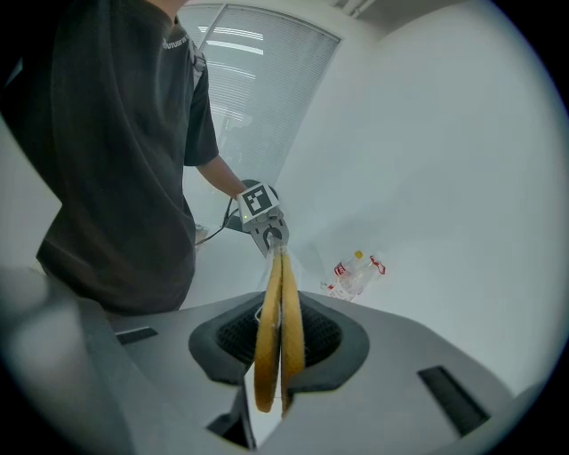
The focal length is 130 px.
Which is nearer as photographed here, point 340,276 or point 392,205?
point 392,205

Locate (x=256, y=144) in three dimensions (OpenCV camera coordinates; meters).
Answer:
(-0.247, -0.746, 1.115)

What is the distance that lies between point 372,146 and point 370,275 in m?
0.55

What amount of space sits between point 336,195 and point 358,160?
0.20m

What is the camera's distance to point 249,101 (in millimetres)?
903

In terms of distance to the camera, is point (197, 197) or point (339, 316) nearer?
point (339, 316)

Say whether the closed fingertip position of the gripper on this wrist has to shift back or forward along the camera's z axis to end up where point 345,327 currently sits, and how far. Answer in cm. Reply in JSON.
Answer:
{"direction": "back", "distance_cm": 5.1}

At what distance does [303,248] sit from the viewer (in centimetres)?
85.5

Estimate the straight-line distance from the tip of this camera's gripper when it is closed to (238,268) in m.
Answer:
0.43

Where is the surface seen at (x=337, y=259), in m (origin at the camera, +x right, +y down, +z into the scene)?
(0.249, 0.155, 0.583)

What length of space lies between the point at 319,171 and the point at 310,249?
505 millimetres

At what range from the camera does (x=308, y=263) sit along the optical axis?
0.69 metres

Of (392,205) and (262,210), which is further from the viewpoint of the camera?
(392,205)

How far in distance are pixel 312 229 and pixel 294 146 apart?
32.00 inches

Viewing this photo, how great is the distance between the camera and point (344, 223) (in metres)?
0.59

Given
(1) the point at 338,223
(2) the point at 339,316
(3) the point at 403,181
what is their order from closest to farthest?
1. (2) the point at 339,316
2. (3) the point at 403,181
3. (1) the point at 338,223

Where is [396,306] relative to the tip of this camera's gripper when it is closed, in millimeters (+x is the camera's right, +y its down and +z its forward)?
(333, 181, 178)

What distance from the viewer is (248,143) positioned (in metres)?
1.11

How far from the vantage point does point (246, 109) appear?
3.085ft

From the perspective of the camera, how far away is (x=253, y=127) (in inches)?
40.59

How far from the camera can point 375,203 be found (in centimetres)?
45.5

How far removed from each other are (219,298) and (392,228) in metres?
0.60

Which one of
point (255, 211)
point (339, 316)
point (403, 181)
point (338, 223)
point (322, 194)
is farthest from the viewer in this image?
point (322, 194)

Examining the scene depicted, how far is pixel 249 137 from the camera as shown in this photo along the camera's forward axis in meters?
1.08

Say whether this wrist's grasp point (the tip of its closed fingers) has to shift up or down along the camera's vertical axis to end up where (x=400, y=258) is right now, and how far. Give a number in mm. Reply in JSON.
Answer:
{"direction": "down", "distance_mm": 45}

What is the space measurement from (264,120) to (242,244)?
109.4 cm

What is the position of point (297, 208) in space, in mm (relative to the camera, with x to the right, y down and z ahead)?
(109, -132, 1032)
